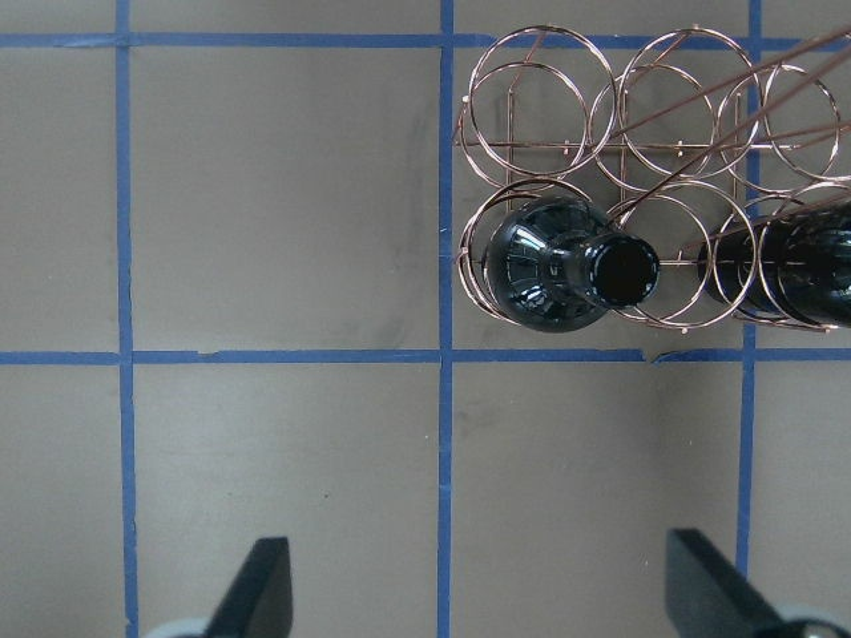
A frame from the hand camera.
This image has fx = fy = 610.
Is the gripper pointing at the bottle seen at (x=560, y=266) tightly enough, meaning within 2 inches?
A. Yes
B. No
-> B
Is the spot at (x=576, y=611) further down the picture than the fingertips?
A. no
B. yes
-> B
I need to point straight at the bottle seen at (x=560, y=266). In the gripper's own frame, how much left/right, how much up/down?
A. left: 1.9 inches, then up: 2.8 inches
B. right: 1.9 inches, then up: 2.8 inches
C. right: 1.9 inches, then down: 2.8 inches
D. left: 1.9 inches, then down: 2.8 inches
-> B
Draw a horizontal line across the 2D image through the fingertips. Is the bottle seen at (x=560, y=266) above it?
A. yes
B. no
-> A
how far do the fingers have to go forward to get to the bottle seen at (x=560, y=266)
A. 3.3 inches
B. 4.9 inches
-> B
